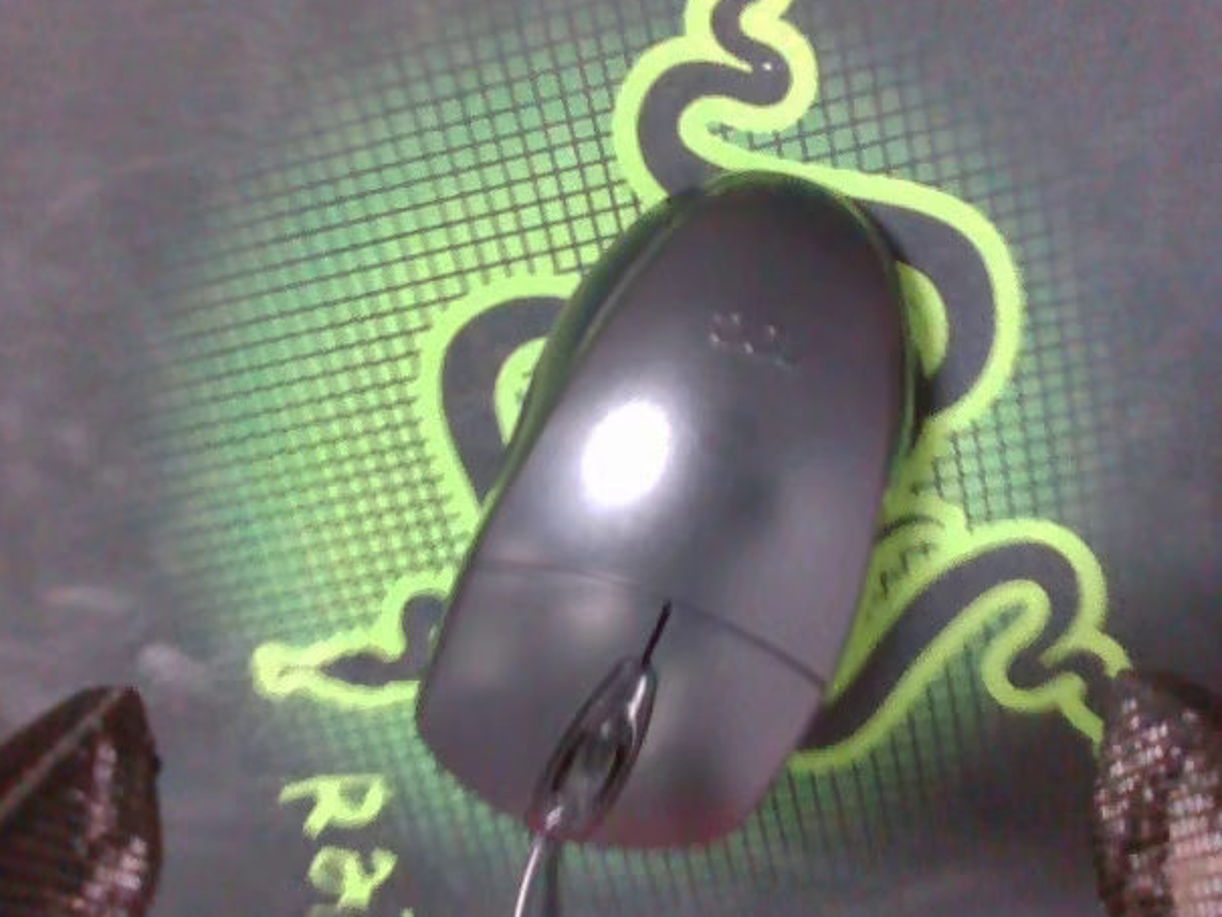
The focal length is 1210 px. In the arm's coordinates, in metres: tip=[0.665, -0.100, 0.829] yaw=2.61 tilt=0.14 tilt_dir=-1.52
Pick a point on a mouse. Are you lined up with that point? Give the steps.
Mouse: at (659, 586)
Going straight down, the gripper lands at: (633, 575)
Gap right in the picture ≈ 0.003 m
Gap up in the picture ≈ -0.002 m
Picture right, in the arm's axes = (cos(yaw), sin(yaw)) = (cos(2.61), sin(2.61)) = (-0.862, 0.507)
Picture up, in the arm's axes = (-sin(yaw), cos(yaw)) = (-0.507, -0.862)
Move = gap right · picture right + gap up · picture up = 0.003 · (-0.862, 0.507) + (-0.002) · (-0.507, -0.862) = (-0.002, 0.003) m
Goal = tip + move = (0.665, -0.100) + (-0.002, 0.003) = (0.663, -0.097) m
Length of the move = √((-0.002)² + 0.003²) = 0.004 m
Lined up (within 0.02 m)? 0.004 < 0.02, so yes
